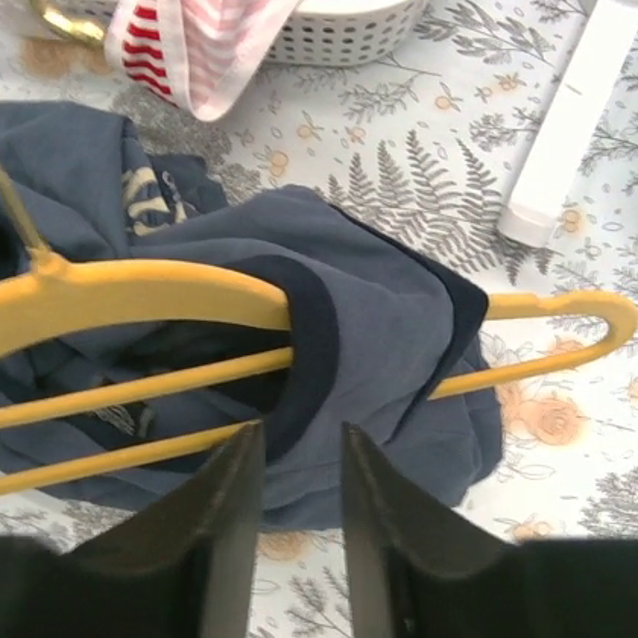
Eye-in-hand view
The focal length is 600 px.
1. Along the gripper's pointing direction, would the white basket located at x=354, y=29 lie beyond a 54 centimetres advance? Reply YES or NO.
NO
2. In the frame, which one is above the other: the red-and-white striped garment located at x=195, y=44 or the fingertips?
In the frame, the red-and-white striped garment located at x=195, y=44 is above the fingertips.
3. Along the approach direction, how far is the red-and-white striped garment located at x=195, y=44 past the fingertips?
Around 225 millimetres forward.
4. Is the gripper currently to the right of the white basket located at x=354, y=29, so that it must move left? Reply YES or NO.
NO
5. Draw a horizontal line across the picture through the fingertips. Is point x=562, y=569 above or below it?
Point x=562, y=569 appears below the fingertips in the picture.
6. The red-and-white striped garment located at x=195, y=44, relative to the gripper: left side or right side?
Left.
